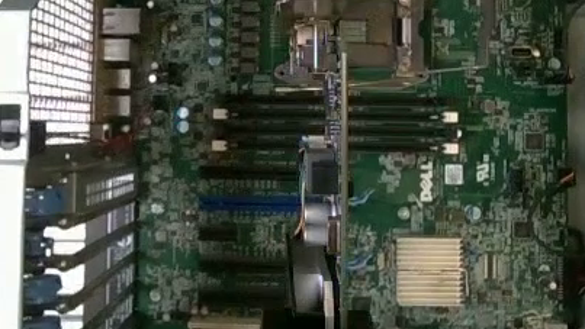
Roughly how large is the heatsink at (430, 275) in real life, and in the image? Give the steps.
Actual span ≈ 4.5 cm
Opposite edges: (430, 236), (430, 307)
Span in the image = 307 − 236 = 71 px
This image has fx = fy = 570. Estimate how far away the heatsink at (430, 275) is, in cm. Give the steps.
Distance from the camera = focal length × actual span / span in the image = 570 × 4.5 / 71 = 36.1 cm
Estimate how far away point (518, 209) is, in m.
0.375
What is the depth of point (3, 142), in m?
0.240
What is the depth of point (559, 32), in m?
0.379
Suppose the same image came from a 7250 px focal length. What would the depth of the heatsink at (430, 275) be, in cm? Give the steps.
Distance from the camera = focal length × actual span / span in the image = 7250 × 4.5 / 71 = 459.5 cm
